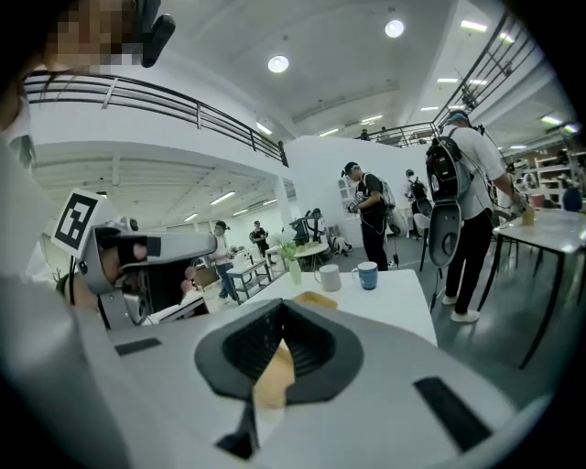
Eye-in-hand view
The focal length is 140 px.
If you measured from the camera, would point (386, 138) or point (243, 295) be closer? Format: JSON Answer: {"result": "point (243, 295)"}
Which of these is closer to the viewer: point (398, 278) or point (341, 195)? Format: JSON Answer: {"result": "point (398, 278)"}
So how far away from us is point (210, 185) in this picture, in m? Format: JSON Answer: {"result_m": 3.2}
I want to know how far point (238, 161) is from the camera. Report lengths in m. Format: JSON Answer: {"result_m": 2.3}
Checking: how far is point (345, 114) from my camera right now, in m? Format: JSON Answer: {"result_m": 4.0}
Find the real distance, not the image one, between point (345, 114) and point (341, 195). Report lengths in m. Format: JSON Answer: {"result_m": 3.6}
